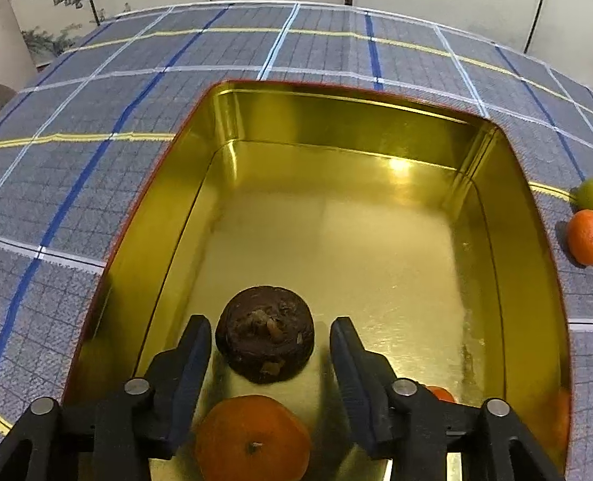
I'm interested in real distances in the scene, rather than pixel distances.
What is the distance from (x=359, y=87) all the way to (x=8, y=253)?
1.000ft

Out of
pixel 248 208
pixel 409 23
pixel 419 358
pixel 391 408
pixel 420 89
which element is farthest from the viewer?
pixel 409 23

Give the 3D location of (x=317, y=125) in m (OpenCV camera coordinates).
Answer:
(0.013, -0.068, 0.186)

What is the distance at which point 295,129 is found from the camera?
19.0cm

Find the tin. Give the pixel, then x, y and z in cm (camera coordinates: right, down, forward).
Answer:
(181,175), at (-5.6, -3.2, 15.2)

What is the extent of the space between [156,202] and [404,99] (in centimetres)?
14.2

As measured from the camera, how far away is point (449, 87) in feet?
0.89

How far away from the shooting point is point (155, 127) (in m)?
0.22

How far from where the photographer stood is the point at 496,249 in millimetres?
165

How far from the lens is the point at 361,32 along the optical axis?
1.104 feet

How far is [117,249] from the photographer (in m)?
0.11

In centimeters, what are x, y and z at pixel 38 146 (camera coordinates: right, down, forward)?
(-23.0, -8.6, 21.8)

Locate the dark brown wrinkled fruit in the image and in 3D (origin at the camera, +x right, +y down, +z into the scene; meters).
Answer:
[264,340], at (-0.012, 0.038, 0.119)

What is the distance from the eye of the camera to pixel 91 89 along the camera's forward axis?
26.6 centimetres

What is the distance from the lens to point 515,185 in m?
0.15

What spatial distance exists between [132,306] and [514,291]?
0.607 feet

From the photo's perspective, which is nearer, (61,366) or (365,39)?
(61,366)

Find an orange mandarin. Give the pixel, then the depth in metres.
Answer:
(253, 446), 0.089 metres

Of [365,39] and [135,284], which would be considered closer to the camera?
[135,284]

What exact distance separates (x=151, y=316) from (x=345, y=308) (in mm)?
91
